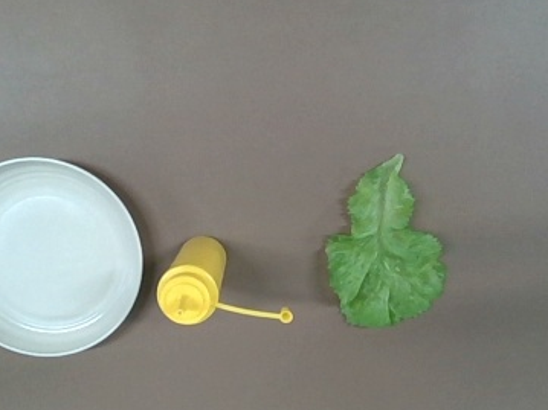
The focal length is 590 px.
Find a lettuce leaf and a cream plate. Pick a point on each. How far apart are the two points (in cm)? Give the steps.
Lettuce leaf: pixel (386, 270), depth ≈ 57.8 cm
Cream plate: pixel (40, 259), depth ≈ 59.1 cm
Offset in the image plane ≈ 34.4 cm
Depth offset = 59.1 − 57.8 = 1.3 cm
Total distance = √(offset in the image plane² + depth offset²) = √(34.4² + 1.3²) = 34.4 cm
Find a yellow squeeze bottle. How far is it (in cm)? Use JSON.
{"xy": [190, 285], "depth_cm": 44.0}
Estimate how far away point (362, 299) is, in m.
0.583
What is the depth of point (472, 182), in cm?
57.7
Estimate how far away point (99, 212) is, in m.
0.579
